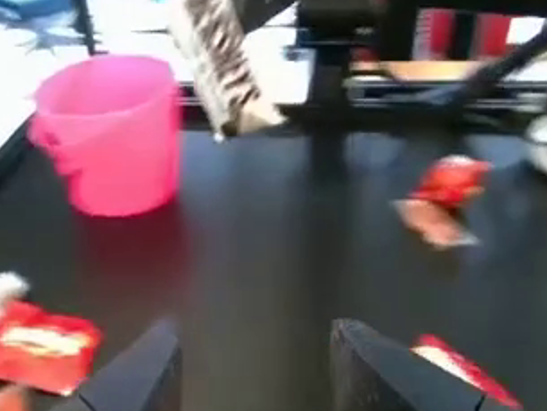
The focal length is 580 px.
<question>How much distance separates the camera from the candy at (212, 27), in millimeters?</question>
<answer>About 246 mm</answer>
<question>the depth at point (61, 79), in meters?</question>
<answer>About 0.563 m</answer>
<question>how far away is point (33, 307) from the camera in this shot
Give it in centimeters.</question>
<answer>About 43.9 cm</answer>
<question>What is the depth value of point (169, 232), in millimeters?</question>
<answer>About 534 mm</answer>
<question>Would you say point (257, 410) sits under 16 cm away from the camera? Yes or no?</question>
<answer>No</answer>
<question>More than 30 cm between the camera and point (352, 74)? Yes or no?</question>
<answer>Yes</answer>
